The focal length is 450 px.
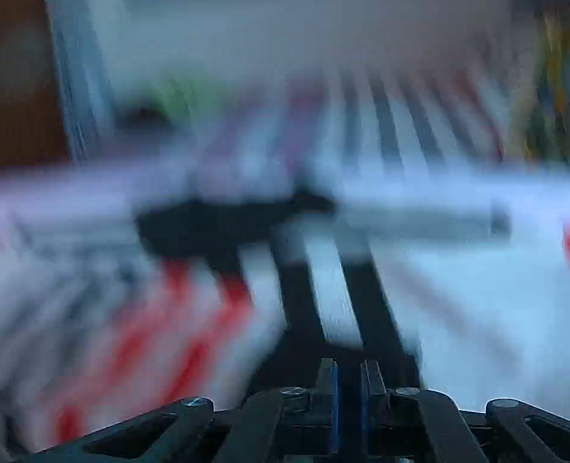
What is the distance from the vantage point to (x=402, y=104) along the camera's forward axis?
1.348 m

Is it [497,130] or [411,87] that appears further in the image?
[411,87]

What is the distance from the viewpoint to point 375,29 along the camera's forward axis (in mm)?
1560

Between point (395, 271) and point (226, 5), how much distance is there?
164.4 cm

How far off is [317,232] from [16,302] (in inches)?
8.85

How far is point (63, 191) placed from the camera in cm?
42.8

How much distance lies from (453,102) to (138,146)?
0.995 meters

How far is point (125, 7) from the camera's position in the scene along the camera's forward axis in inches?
63.43

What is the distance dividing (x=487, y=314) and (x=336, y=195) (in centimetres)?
16.0

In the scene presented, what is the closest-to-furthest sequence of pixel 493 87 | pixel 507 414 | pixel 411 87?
pixel 507 414
pixel 493 87
pixel 411 87

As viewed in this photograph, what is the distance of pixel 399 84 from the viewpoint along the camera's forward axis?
1529mm

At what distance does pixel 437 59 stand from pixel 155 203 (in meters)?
1.528

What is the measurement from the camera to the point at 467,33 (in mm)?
1499

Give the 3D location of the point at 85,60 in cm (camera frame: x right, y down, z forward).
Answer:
(-84.6, -70.8, 162.4)

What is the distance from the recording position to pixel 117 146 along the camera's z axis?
4.322ft

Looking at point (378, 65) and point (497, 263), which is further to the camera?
point (378, 65)

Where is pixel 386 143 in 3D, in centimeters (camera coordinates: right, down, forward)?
(25.5, -22.7, 111.0)

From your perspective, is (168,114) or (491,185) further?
(168,114)

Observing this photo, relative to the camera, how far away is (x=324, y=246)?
0.285m

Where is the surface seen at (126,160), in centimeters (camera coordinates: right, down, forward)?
(-45.4, -20.3, 120.7)

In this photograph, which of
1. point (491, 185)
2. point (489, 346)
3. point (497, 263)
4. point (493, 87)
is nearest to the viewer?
point (489, 346)

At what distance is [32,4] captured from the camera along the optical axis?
5.069 feet

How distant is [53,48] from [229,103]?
2.979ft
